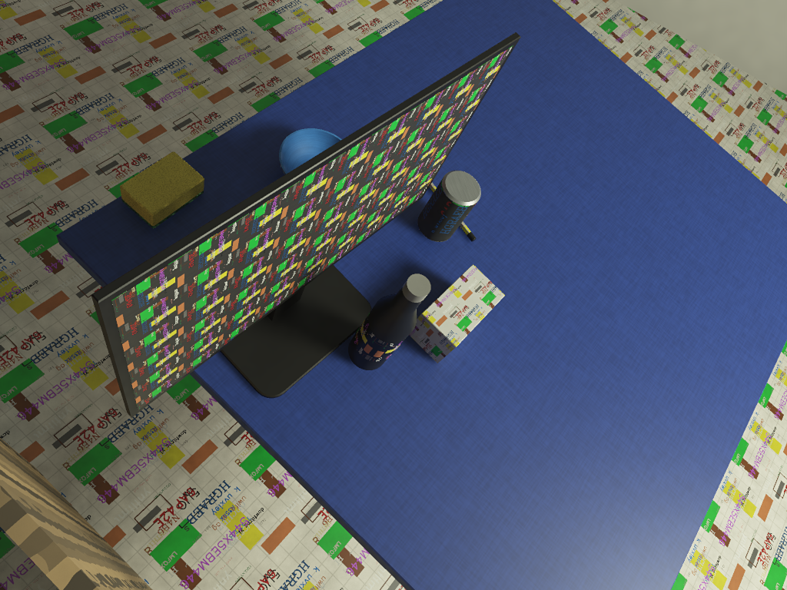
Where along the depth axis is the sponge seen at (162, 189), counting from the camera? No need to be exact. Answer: It's about 883 millimeters away.
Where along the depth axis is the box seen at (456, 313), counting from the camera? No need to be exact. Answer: It's about 902 millimeters away.
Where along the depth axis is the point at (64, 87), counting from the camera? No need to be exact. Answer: It's about 2004 millimeters away.
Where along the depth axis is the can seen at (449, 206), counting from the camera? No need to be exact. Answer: It's about 947 millimeters away.
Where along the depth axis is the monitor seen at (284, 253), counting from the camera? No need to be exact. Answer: It's about 640 millimeters away.
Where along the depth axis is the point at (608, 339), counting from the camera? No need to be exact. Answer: It's about 1063 millimeters away.
